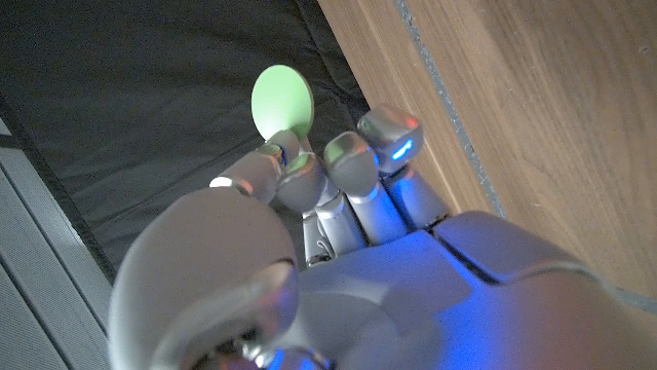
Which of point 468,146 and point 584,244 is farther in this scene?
point 468,146

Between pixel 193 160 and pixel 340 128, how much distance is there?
0.41 meters

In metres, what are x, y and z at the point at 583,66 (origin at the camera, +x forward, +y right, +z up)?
(0.188, 0.215, 0.094)

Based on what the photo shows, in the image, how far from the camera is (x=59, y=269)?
3.866 feet

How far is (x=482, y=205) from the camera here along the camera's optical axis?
1.248 ft

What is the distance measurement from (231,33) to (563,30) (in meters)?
0.65

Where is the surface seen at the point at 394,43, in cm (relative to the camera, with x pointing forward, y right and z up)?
(39.1, 12.2, 23.1)

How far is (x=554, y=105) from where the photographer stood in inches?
8.67

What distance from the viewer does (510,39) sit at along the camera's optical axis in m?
0.23

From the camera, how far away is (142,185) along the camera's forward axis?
0.61 meters

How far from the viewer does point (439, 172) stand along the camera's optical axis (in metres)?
0.45

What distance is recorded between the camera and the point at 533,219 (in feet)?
0.99

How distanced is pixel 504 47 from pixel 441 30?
3.40 inches

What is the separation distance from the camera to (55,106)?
587 mm

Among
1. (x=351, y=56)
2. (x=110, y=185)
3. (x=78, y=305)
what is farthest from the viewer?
(x=78, y=305)

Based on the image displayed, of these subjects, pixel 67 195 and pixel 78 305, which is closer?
pixel 67 195

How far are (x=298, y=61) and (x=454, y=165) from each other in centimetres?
45.6
